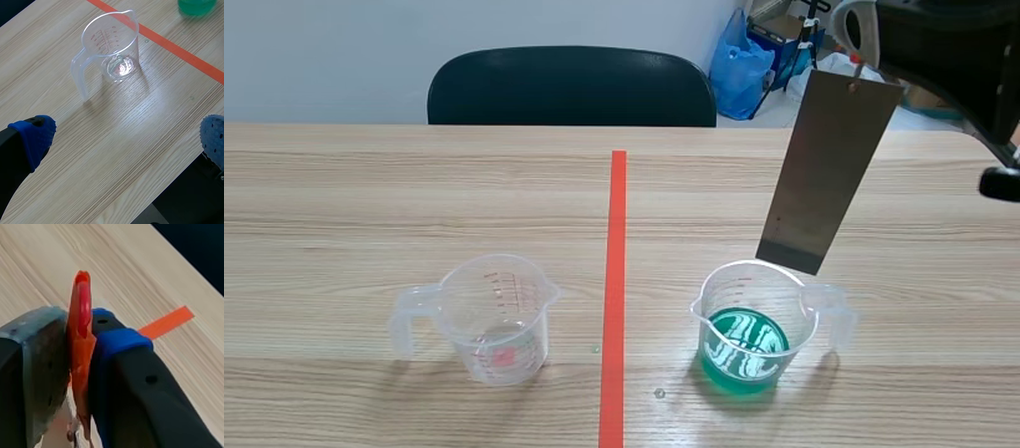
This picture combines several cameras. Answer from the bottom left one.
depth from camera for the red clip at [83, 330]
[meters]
It's about 0.109 meters away.
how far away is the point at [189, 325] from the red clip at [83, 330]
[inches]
My estimate is 18.1 inches.
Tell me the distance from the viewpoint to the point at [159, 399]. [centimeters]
I'd say 8.2 centimeters.
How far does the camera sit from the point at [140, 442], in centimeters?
Somewhere near 8.3 centimeters.
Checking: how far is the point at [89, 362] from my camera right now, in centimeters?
Roughly 11.1 centimeters.
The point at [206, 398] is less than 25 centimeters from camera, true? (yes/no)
no
